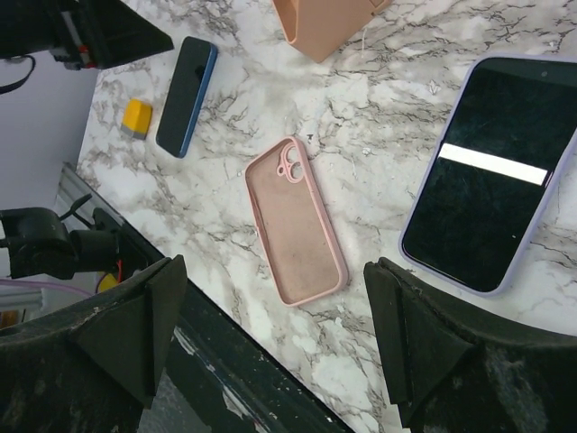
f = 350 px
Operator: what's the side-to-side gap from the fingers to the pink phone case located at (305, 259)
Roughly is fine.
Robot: 0.02 m right
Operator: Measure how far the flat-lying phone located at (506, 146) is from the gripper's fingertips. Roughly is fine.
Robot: About 0.17 m
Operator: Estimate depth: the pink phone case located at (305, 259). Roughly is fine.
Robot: About 0.33 m
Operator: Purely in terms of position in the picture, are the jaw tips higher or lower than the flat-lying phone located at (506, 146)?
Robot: Lower
